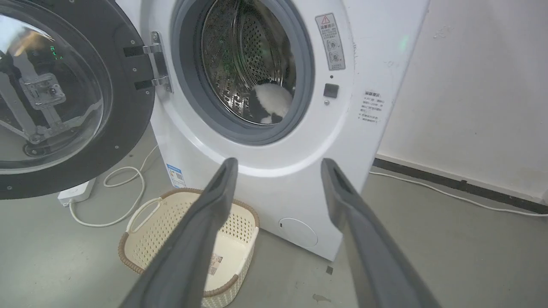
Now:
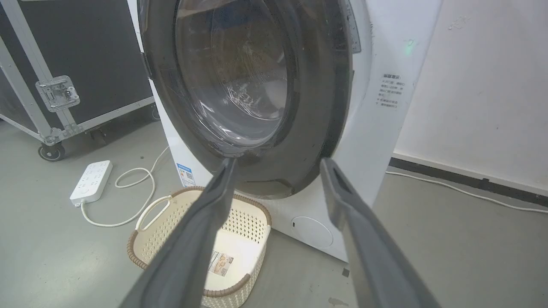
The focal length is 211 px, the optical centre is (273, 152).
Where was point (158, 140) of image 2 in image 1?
[147, 138]
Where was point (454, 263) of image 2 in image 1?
[430, 261]
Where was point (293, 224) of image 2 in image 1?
[280, 224]
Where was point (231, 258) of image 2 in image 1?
[220, 257]
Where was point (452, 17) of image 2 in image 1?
[436, 27]
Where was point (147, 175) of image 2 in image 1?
[136, 174]
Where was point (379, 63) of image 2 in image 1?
[361, 81]
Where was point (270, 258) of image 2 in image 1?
[258, 257]
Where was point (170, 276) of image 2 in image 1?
on the gripper
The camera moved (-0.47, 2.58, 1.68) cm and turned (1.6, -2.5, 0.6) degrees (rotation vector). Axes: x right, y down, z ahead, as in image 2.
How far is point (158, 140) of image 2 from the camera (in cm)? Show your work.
In image 1: (147, 138)
Lens distortion: small
Without the rotation = (147, 138) rotated by (-1.6, 2.5, -0.6) degrees = (159, 145)
Disparity in y = 145 - 140 = 5 px, too small to triangulate
Depth ~ 114.7 cm
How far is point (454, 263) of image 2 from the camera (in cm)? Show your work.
In image 1: (430, 261)
Lens distortion: too large to triangulate
Depth ~ 55.4 cm
